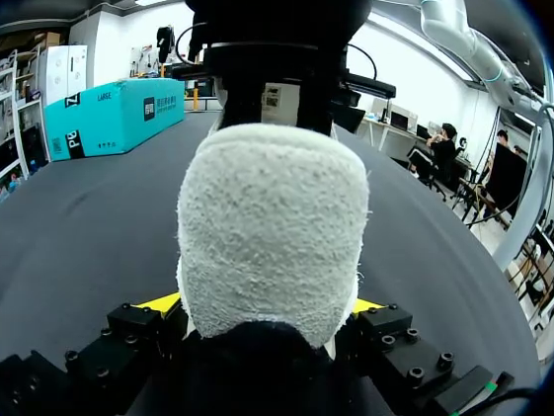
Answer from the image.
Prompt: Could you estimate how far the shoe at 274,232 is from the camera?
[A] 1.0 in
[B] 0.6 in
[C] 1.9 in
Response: C

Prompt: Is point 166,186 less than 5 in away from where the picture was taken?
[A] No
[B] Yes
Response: A

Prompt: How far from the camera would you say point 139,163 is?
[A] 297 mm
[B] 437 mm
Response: A

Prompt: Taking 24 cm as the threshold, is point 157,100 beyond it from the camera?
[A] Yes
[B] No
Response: A

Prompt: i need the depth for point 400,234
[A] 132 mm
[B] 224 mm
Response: B

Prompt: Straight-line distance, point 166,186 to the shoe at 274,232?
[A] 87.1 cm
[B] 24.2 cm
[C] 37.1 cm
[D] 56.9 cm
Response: B

